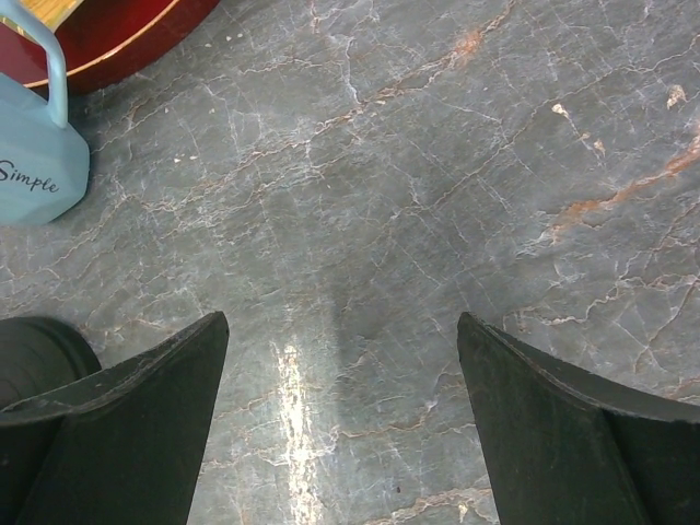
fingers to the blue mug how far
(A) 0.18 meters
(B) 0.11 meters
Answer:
(A) 0.18 meters
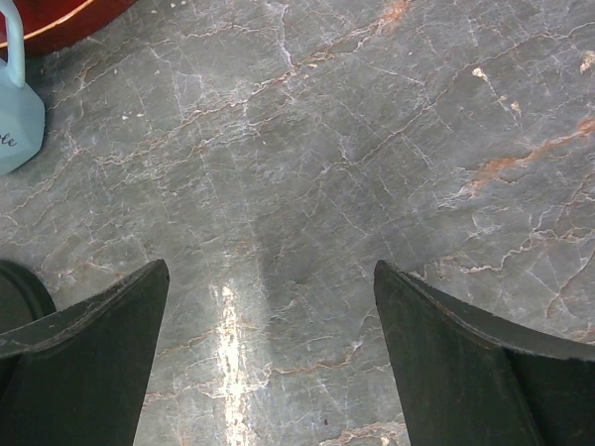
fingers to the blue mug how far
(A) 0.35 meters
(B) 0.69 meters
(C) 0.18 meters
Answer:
(C) 0.18 meters
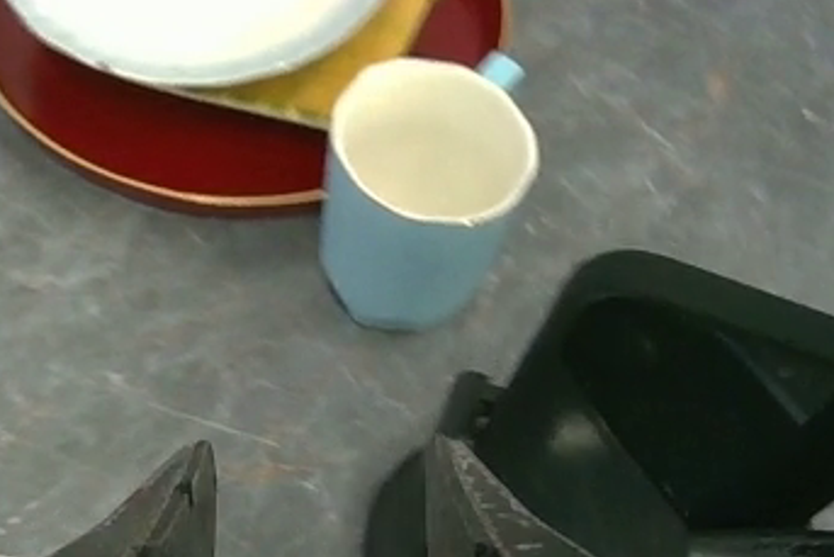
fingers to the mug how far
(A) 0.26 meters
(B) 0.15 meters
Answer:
(A) 0.26 meters
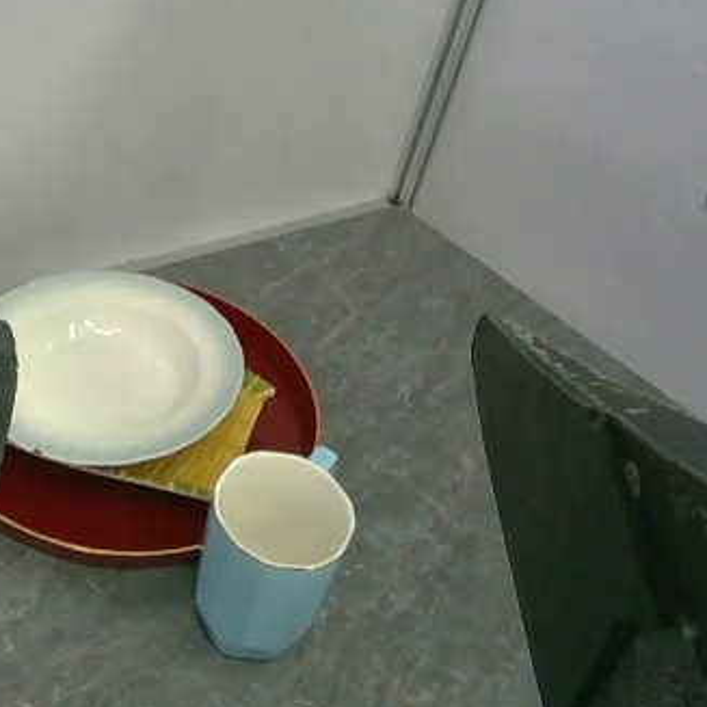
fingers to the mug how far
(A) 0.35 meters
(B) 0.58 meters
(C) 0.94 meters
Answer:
(A) 0.35 meters
